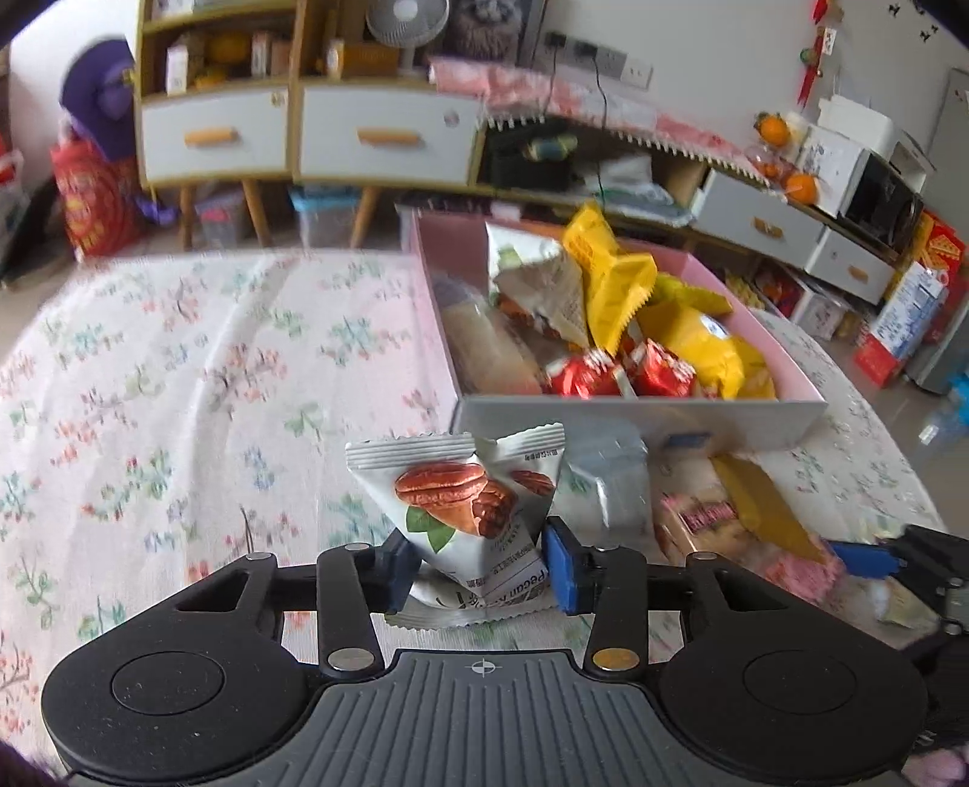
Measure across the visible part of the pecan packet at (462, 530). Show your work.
Real size ≈ 4.4 cm
Opposite edges: (454, 434), (468, 589)
Apparent size = sqrt((468 - 454)^2 + (589 - 434)^2) = 156 px
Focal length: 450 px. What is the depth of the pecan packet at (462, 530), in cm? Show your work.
Distance from the camera = focal length * real size / apparent size = 450 * 4.4 / 156 = 12.7 cm
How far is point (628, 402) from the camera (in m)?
0.187
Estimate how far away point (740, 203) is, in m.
0.914
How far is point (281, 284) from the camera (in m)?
0.288
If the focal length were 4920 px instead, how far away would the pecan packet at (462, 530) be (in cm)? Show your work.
Distance from the camera = focal length * real size / apparent size = 4920 * 4.4 / 156 = 138.8 cm
